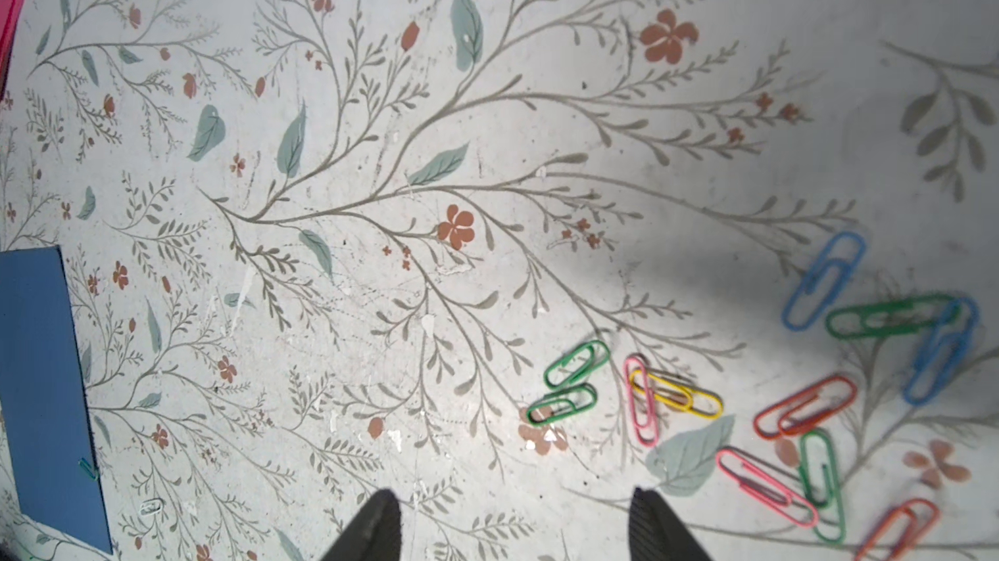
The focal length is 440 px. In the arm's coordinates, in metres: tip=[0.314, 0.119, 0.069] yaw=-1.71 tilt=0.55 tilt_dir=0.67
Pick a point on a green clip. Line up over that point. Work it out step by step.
Green clip: pixel (563, 404)
Where the gripper would land: (595, 408)
Offset right in the image ≈ -0.012 m
Offset up in the image ≈ -0.001 m
Image right, in the arm's axes = (cos(yaw), sin(yaw)) = (cos(-1.71), sin(-1.71)) = (-0.139, -0.990)
Image up, in the arm's axes = (-sin(yaw), cos(yaw)) = (0.990, -0.139)
Move = offset right × image right + offset up × image up = -0.012 × (-0.139, -0.990) + (-0.001) × (0.990, -0.139) = (0.001, 0.012) m
Goal = tip + move = (0.314, 0.119) + (0.001, 0.012) = (0.315, 0.131) m
Distance to move = √(0.001² + 0.012²) = 0.012 m
Already lined up (within 0.02 m)? 0.012 < 0.02, so yes
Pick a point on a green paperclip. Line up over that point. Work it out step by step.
Green paperclip: pixel (875, 328)
Where the gripper would land: (595, 408)
Offset right in the image ≈ 0.074 m
Offset up in the image ≈ 0.034 m
Image right, in the arm's axes = (cos(yaw), sin(yaw)) = (cos(-1.71), sin(-1.71)) = (-0.139, -0.990)
Image up, in the arm's axes = (-sin(yaw), cos(yaw)) = (0.990, -0.139)
Move = offset right × image right + offset up × image up = 0.074 × (-0.139, -0.990) + 0.034 × (0.990, -0.139) = (0.023, -0.078) m
Goal = tip + move = (0.314, 0.119) + (0.023, -0.078) = (0.337, 0.041) m
Distance to move = √(0.023² + (-0.078)²) = 0.081 m
Already lined up (within 0.02 m)? 0.081 ≥ 0.02, so no
